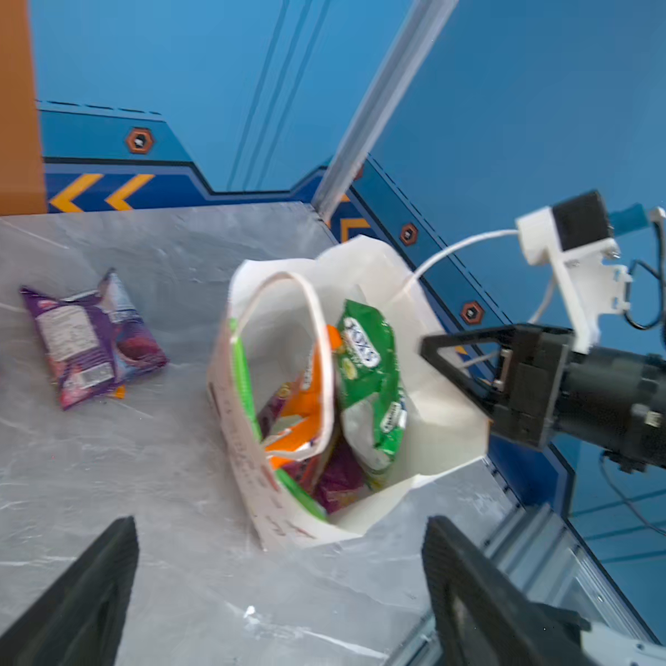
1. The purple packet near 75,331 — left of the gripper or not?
yes
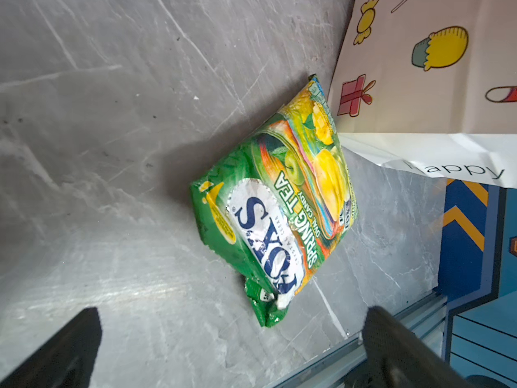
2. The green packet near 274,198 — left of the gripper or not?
no
